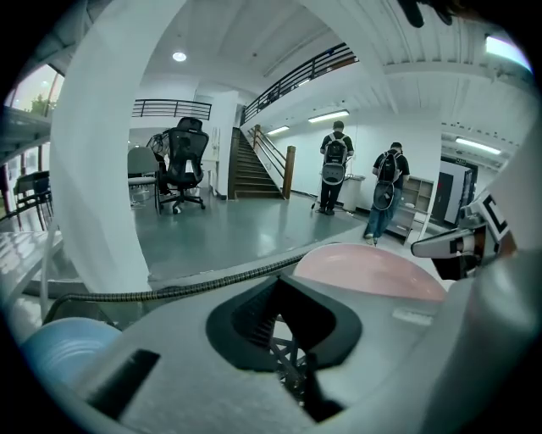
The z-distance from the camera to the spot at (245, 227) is 1.27 m.
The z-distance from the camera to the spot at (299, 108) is 2.79 m.
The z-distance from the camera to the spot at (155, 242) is 0.77 m.
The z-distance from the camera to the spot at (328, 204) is 2.19 m.
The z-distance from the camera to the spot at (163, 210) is 1.37 m.
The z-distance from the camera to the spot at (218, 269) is 0.67 m.
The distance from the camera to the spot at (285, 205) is 2.37 m.
